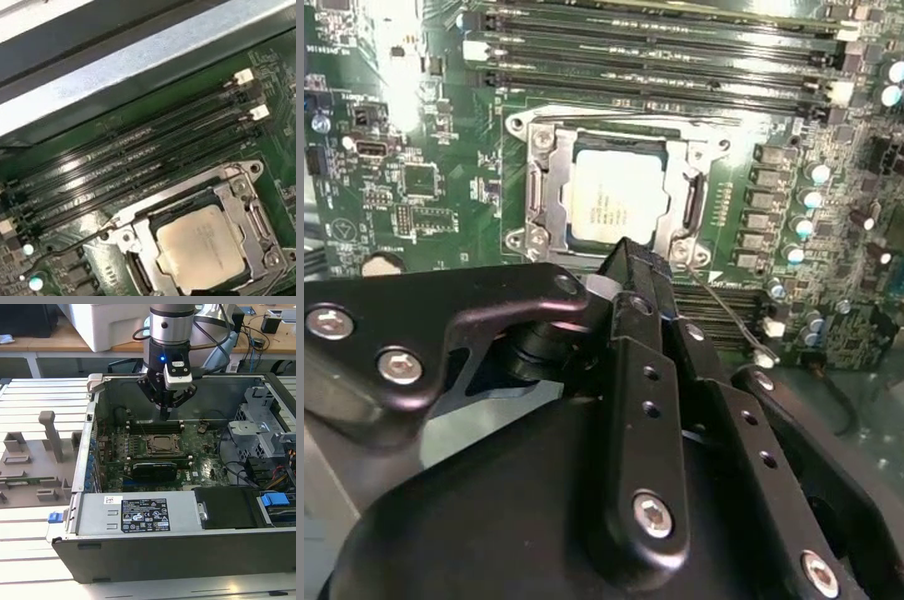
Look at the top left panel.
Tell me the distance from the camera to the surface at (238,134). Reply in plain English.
Roughly 243 millimeters from the viewpoint.
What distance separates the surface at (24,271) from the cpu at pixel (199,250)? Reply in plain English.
My estimate is 103 millimeters.
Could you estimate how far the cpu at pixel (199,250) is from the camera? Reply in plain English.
About 243 millimeters from the camera.
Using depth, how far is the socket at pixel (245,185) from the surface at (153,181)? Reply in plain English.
Around 52 millimeters, point to point.
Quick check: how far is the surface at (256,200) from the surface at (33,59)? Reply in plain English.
175 millimeters or so.
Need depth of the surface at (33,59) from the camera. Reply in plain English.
Looks like 98 millimeters.
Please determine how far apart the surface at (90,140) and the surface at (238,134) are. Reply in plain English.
It comes to 84 millimeters.
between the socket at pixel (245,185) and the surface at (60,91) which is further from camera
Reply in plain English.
The socket at pixel (245,185) lies farther out.
